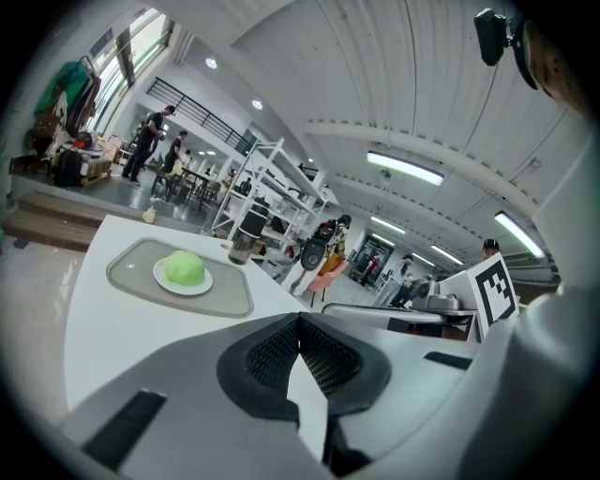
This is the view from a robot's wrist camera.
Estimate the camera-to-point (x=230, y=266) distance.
approx. 19.4 in
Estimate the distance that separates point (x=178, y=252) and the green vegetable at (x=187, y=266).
approx. 2.1 in
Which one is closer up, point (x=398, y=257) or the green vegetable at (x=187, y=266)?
the green vegetable at (x=187, y=266)
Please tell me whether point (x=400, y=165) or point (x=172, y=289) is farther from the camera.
point (x=400, y=165)
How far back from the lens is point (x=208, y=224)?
approx. 89.7 in
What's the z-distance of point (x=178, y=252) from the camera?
approx. 11.4 in
